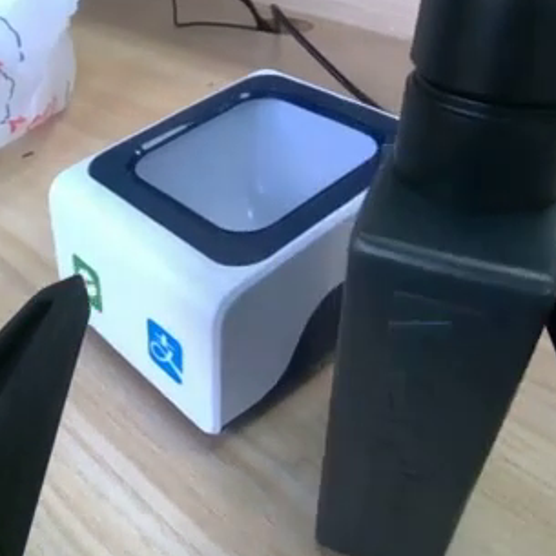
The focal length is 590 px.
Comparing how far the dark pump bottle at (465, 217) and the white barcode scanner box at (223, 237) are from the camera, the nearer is the dark pump bottle.
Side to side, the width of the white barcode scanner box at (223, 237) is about 116 millimetres.
